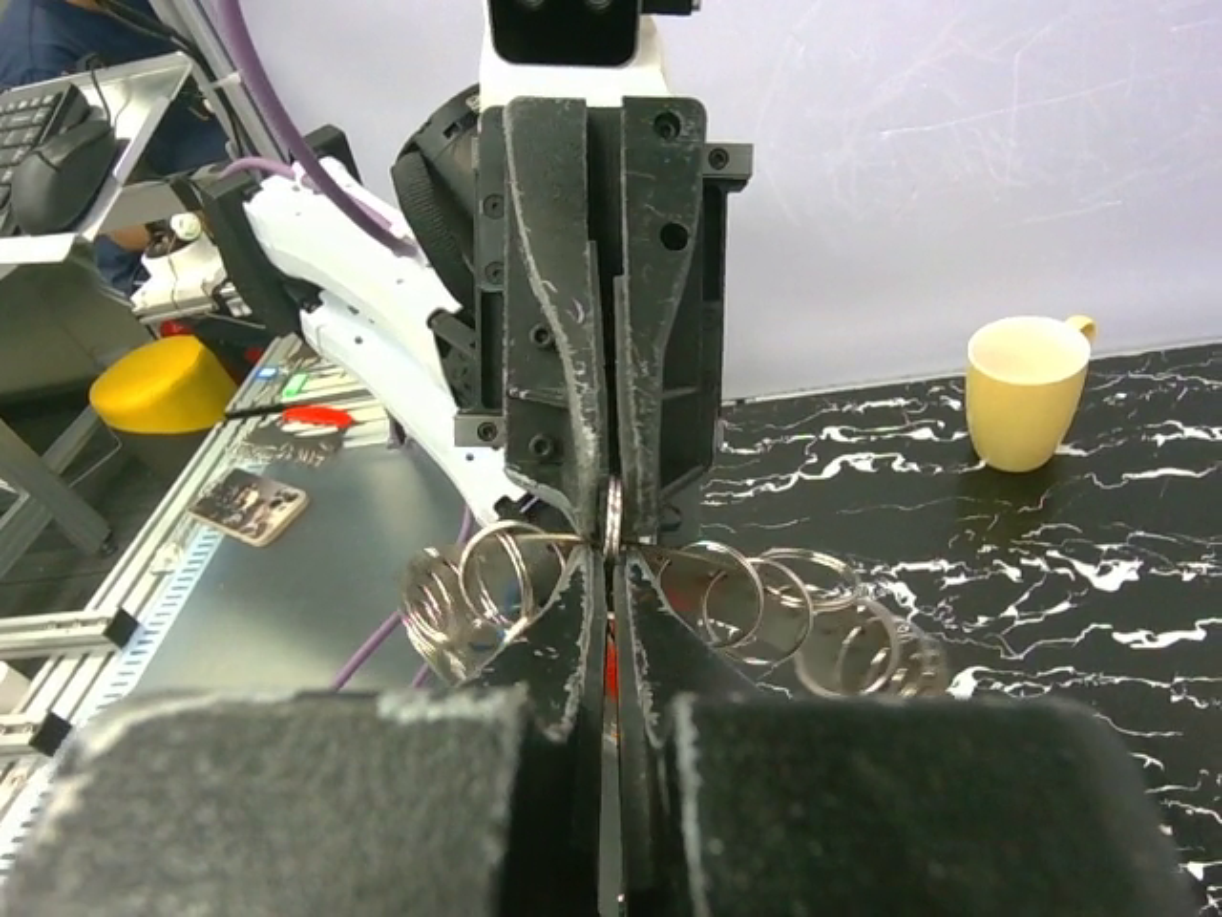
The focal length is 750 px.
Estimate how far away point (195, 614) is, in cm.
71.6
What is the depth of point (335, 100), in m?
0.64
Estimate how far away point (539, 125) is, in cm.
18.9
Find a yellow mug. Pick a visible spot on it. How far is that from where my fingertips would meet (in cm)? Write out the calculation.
Where the fingertips would meet: pixel (609, 564), depth ≈ 14.9 cm
Yellow mug: pixel (1028, 362), depth ≈ 56.1 cm
Ahead = object depth - fingertip depth = 56.1 - 14.9 = 41.2 cm
Right of the fingertips ≈ 31.1 cm
Down from the fingertips ≈ -9.8 cm
Distance = sqrt(ahead^2 + right^2 + down^2) = sqrt(41.2^2 + 31.1^2 + (-9.8)^2) = 52.5 cm
